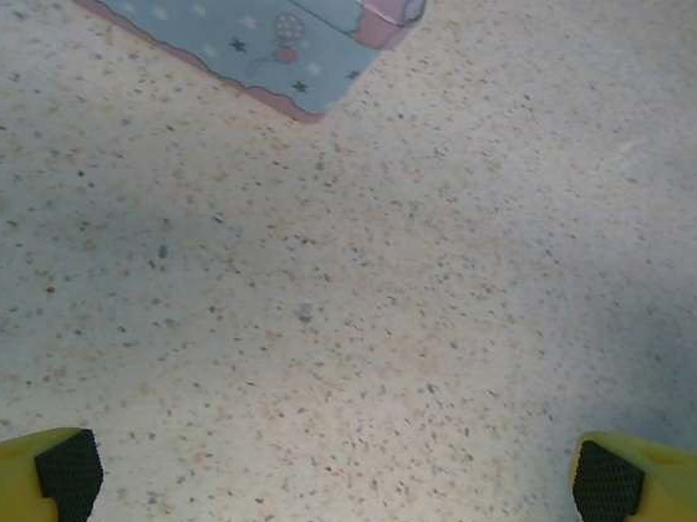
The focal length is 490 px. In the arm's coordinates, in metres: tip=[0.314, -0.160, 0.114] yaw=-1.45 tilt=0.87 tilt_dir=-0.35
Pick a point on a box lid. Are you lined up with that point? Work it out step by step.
Box lid: pixel (376, 11)
Going straight down, the gripper lands at: (201, 435)
Offset right in the picture ≈ 0.028 m
Offset up in the picture ≈ 0.139 m
Picture right, in the arm's axes = (cos(yaw), sin(yaw)) = (cos(-1.45), sin(-1.45)) = (0.121, -0.993)
Picture up, in the arm's axes = (-sin(yaw), cos(yaw)) = (0.993, 0.121)
Move = offset right × picture right + offset up × picture up = 0.028 × (0.121, -0.993) + 0.139 × (0.993, 0.121) = (0.141, -0.011) m
Goal = tip + move = (0.314, -0.160) + (0.141, -0.011) = (0.455, -0.171) m
Distance to move = √(0.141² + (-0.011)²) = 0.141 m
Lined up (within 0.02 m)? 0.141 ≥ 0.02, so no
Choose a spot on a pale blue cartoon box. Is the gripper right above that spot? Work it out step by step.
Pale blue cartoon box: pixel (288, 41)
Going straight down, the gripper lands at: (201, 435)
Offset right in the picture ≈ 0.009 m
Offset up in the picture ≈ 0.144 m
Picture right, in the arm's axes = (cos(yaw), sin(yaw)) = (cos(-1.45), sin(-1.45)) = (0.121, -0.993)
Picture up, in the arm's axes = (-sin(yaw), cos(yaw)) = (0.993, 0.121)
Move = offset right × picture right + offset up × picture up = 0.009 × (0.121, -0.993) + 0.144 × (0.993, 0.121) = (0.144, 0.008) m
Goal = tip + move = (0.314, -0.160) + (0.144, 0.008) = (0.458, -0.152) m
Distance to move = √(0.144² + 0.008²) = 0.144 m
Lined up (within 0.02 m)? 0.144 ≥ 0.02, so no
